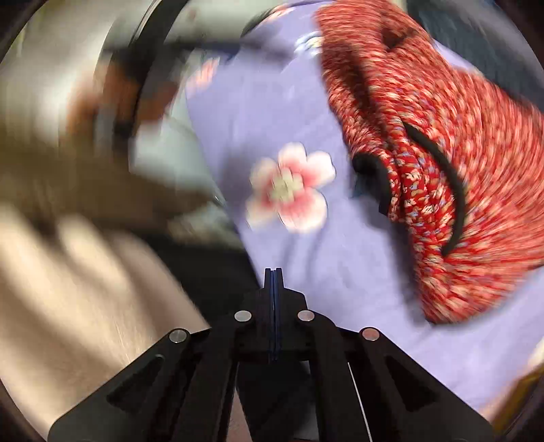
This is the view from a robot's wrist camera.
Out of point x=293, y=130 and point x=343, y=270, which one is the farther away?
Point x=293, y=130.
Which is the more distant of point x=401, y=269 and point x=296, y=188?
Point x=296, y=188.
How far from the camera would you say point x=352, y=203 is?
0.289 m.
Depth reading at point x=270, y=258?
0.325 m.
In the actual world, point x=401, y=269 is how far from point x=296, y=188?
0.201 m.
